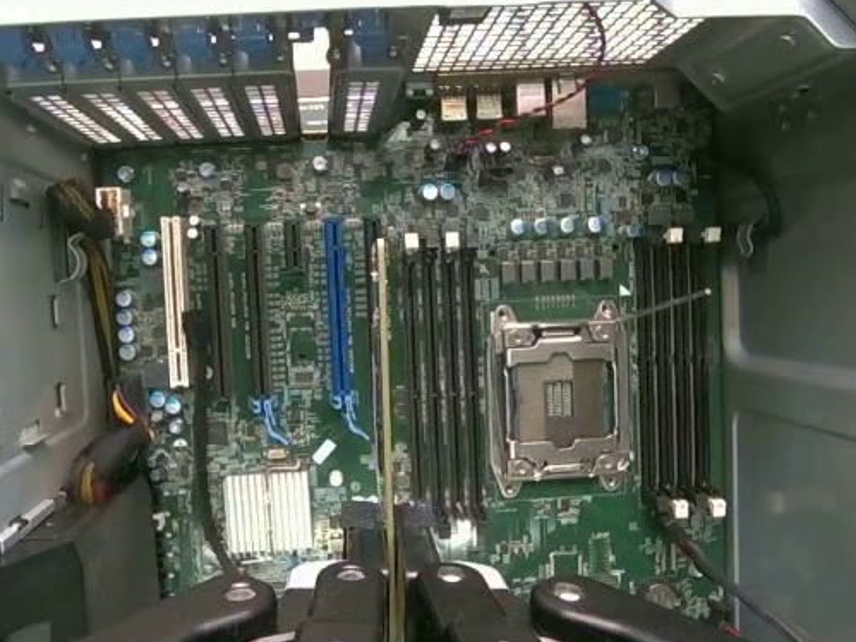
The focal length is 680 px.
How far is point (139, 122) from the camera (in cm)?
30.2
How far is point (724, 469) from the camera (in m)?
0.366
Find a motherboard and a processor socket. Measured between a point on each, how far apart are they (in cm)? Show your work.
Motherboard: at (539, 254), depth ~ 36.0 cm
Processor socket: at (558, 375), depth ~ 36.0 cm
Difference across the image ~ 6.5 cm
Depth difference = 36.0 - 36.0 = 0.0 cm
Straight-line distance = sqrt(difference across the image**2 + depth difference**2) = sqrt(6.5**2 + 0.0**2) = 6.5 cm
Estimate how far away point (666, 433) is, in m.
0.362
